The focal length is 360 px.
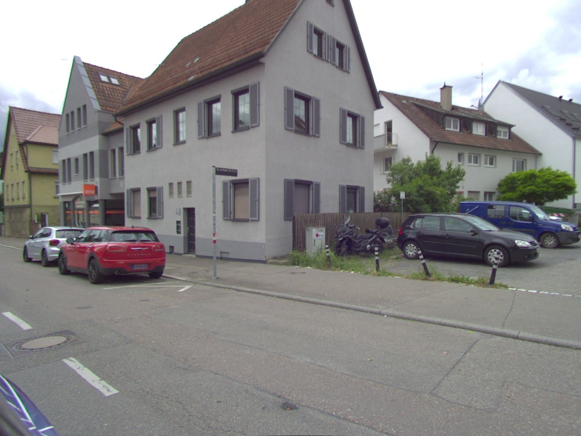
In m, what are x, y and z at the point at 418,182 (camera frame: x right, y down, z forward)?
(6.08, -1.63, 16.98)

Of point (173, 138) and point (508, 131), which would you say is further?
point (508, 131)

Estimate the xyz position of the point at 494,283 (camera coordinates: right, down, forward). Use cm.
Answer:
(424, 132, 737)

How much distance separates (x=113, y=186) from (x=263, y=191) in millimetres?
13729

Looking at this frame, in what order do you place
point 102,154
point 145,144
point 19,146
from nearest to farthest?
point 145,144 → point 102,154 → point 19,146

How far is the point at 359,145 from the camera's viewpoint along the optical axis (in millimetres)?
16123

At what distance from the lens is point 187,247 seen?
15726 millimetres

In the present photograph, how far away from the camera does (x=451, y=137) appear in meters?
25.5

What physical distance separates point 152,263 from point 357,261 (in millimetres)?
5981

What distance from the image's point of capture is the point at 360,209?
16319 millimetres

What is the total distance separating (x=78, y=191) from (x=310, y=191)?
17526mm

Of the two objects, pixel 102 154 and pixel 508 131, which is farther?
pixel 508 131

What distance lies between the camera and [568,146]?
2768 centimetres

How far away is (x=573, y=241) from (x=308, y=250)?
10.2 m

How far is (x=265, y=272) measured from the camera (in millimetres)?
10188

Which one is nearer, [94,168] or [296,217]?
[296,217]

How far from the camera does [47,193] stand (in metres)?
33.7

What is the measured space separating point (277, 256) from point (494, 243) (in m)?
6.72

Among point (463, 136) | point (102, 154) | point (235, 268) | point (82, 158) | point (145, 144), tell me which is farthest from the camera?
point (463, 136)

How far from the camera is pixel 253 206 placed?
486 inches

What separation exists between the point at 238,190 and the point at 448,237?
282 inches

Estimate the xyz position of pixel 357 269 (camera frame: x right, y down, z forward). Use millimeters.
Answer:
(1849, 1364, 9879)

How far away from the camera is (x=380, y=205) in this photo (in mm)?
17303
